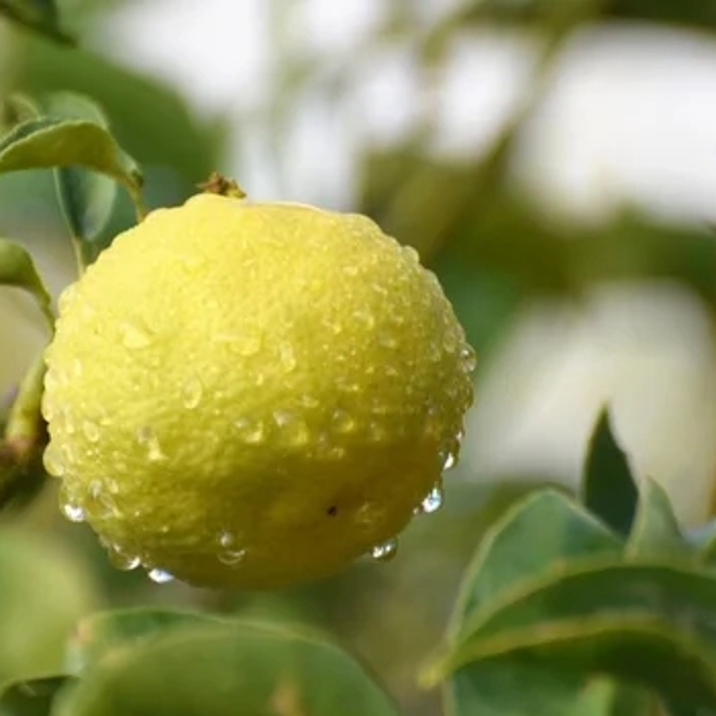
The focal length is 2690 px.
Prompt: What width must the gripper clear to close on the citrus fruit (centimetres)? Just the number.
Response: 6.1

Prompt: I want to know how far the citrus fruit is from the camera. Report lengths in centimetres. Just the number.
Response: 37.9

